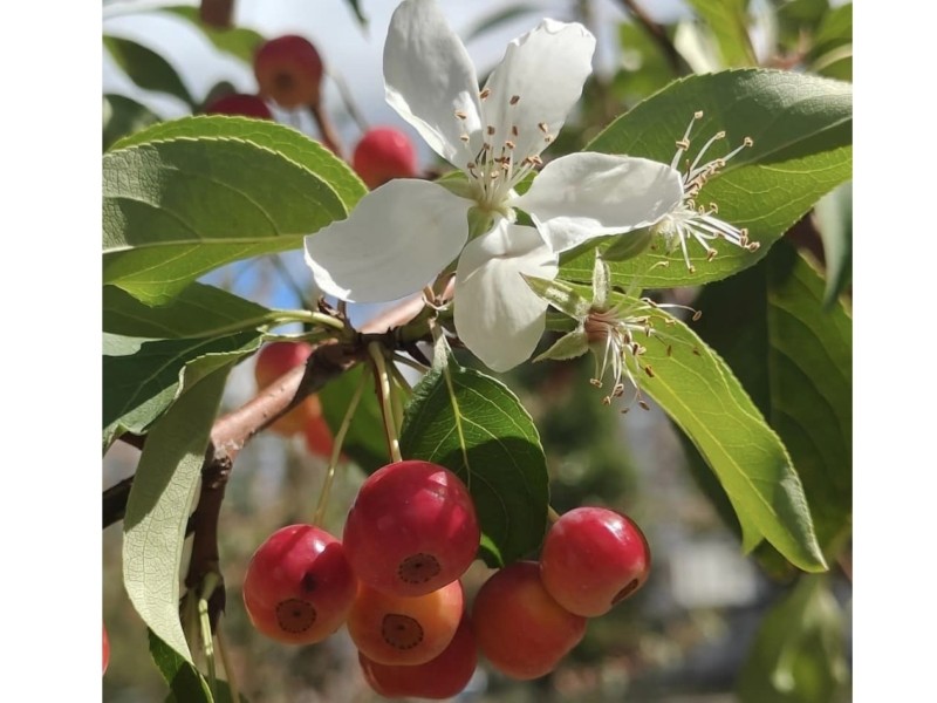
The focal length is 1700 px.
Looking at the picture, what's the actual width of the flower center at <499, 155>? Approximately 9 mm.
What is the Euclidean distance between the red fruit at <411, 529> and the green leaf at <792, 374>? Approximately 109 mm.
Of the green leaf at <792, 374> and the white petal at <599, 197>, which one is farther from the camera? The green leaf.
Looking at this picture, how long is the white petal at <599, 197>? Approximately 19 mm.
For a two-finger grasp, how wide is the red fruit at <411, 529>? Approximately 15 mm.
Give the 3D distance separating the serrated leaf at <752, 175> and the flower center at <499, 155>. Approximately 33 mm.
